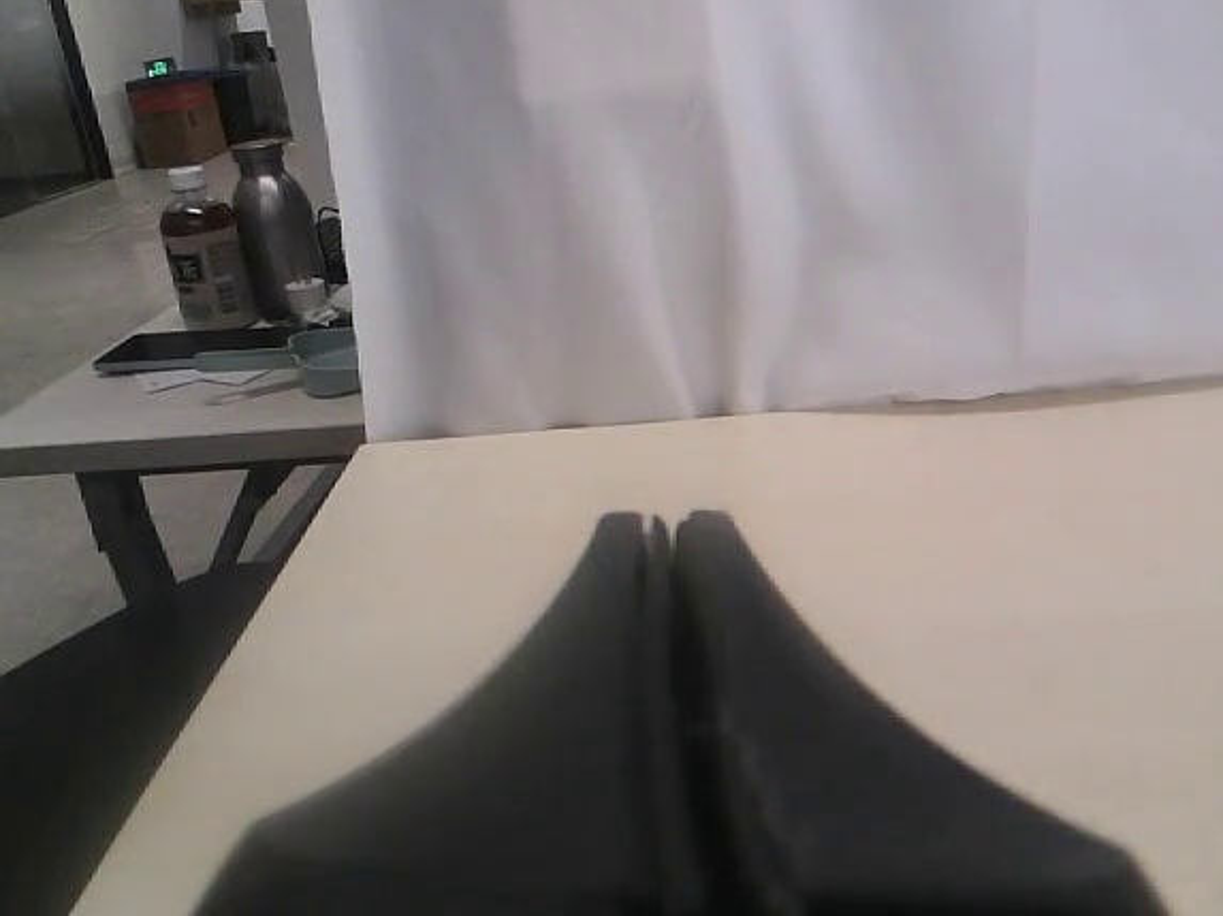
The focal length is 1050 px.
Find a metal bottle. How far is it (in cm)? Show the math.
Pixel: (272, 206)
Edges: (239, 237), (312, 221)
Size in pixels = √((312 − 239)² + (237 − 221)²) = 75 px
Physical size ≈ 7.4 cm
Depth = focal length × physical size ÷ size in pixels = 1050 × 7.4 ÷ 75 = 103.6 cm
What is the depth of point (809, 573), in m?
0.54
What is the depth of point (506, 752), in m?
0.07
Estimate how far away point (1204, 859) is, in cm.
35.9
